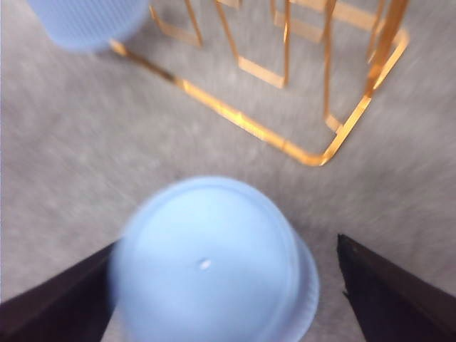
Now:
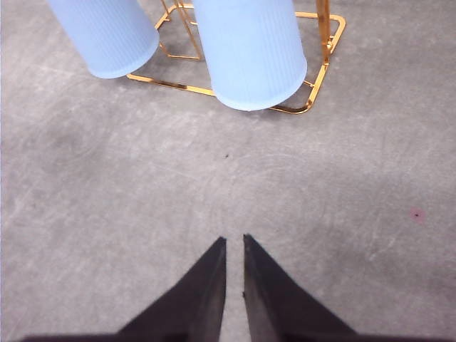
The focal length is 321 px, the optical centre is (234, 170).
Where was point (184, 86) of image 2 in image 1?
[173, 77]
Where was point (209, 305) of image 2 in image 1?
on the gripper
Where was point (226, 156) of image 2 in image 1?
hidden
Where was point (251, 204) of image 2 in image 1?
hidden
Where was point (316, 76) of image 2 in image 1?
[347, 118]
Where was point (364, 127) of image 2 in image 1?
[392, 215]
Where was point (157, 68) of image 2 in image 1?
[141, 36]
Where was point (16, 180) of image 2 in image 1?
out of view
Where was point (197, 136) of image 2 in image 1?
[169, 156]
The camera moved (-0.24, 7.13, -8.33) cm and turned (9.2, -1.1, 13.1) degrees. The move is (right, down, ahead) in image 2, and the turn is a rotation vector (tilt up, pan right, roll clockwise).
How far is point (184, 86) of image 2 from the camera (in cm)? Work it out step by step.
Same point in image 1: (173, 77)
Lens distortion: small
With the camera's turn undone = (173, 77) rotated by (-9.2, 1.1, -13.1) degrees = (168, 145)
Disparity in y = 145 - 86 = 59 px
Pixels from centre = 145 - 170 = -25 px
Depth = (focal length · move down - pixels from centre · move ahead) / disparity = (321 · 7.13 - (-25) · (-8.33)) / 59 = (2288.73 - 208.25) / 59 = 2080.48 / 59 = 35.3 cm
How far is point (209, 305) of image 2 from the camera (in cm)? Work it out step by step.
Same point in image 1: it moves with the camera, so can't triangulate
Estimated depth ≈ 8.1 cm
